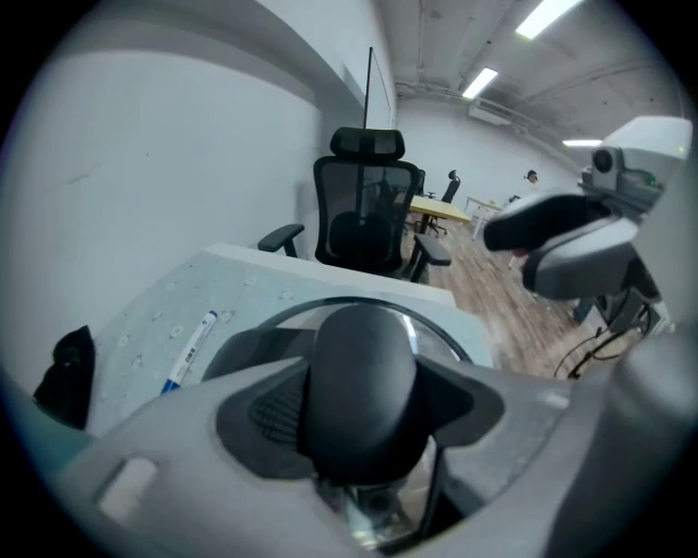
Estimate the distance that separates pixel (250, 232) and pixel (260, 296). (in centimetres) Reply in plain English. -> A straight line from pixel (250, 232) to pixel (260, 296) would be 48.3 centimeters long.
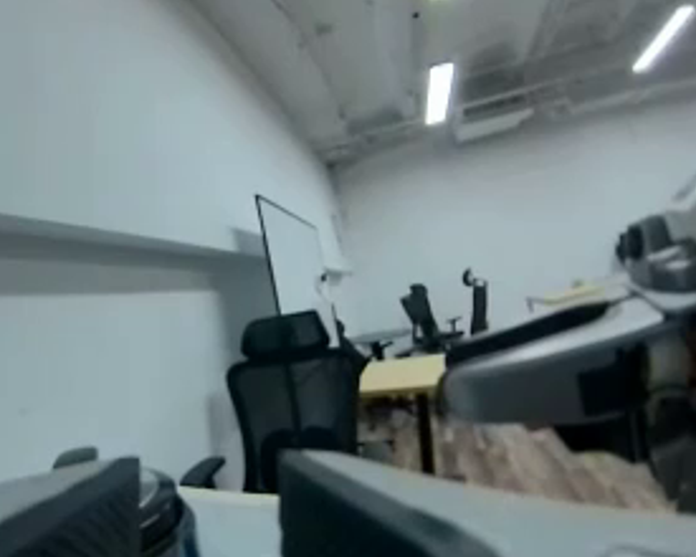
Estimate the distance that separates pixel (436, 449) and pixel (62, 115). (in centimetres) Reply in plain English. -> A straight line from pixel (436, 449) to pixel (62, 115) would be 291.5 centimeters long.
